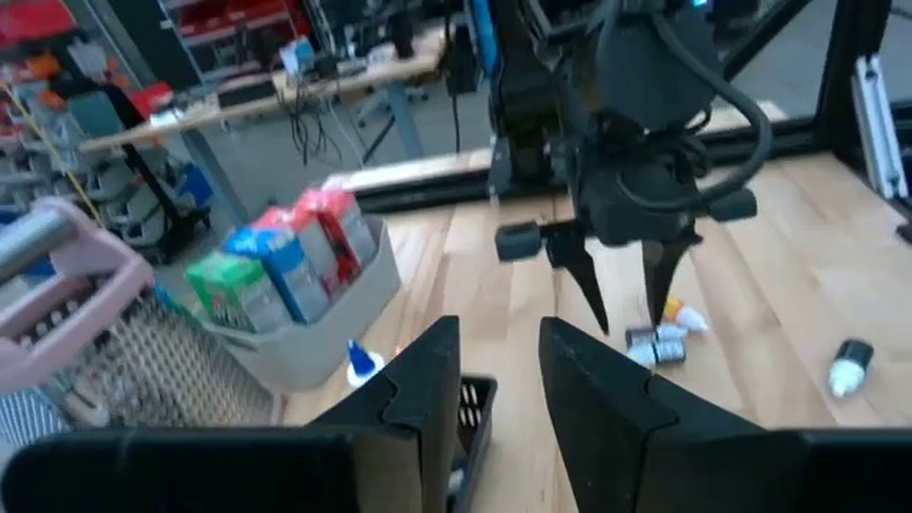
The gap between the jaw tips and the grey tray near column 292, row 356 is about 363 millimetres.
